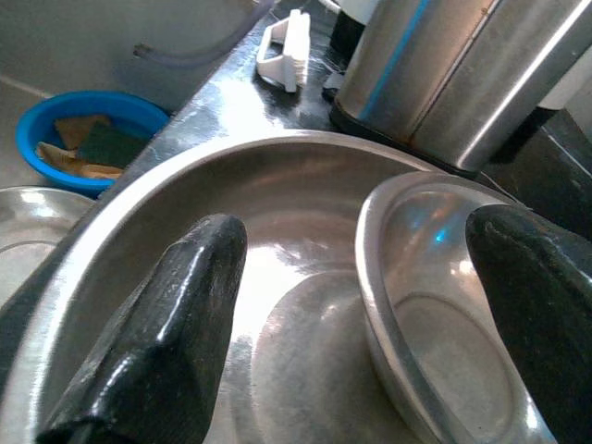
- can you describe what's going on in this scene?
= two black gripper fingers are reaching over shiny metal bowls, one of them resting inside another. behind them is a dark, glossy counter with a metal appliance and a small white plastic piece on it. off to the left there's a round plastic tub with some sponges or cloths in it.
- Can you tell if the spot at pixel (379,409) is closer to the camera than the spot at pixel (340,59)? Return a boolean.
= True
- The spot at pixel (379,409) is how far from the spot at pixel (340,59), in millimetres?
= 267
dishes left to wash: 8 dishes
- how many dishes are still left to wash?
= there are 8 dishes left to wash.
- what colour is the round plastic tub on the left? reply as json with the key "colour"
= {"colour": "blue"}
- depth of the spot at pixel (36,206)
Report lengths in millimetres.
= 361
- Could you tell me how far apart the point near (435,334) and the spot at pixel (537,297) really are, in millimetres?
= 88
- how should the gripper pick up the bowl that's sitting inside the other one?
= pinch it gently by the rim with one finger on each side of the wall, then lift it straight up so it doesn't scrape the bowl below.
